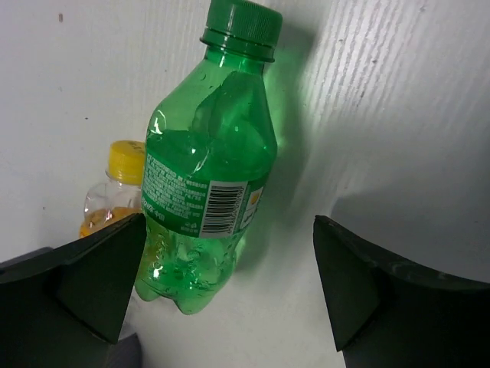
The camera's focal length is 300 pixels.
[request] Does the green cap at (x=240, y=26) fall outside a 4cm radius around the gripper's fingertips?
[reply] Yes
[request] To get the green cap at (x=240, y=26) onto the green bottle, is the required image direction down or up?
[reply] Down
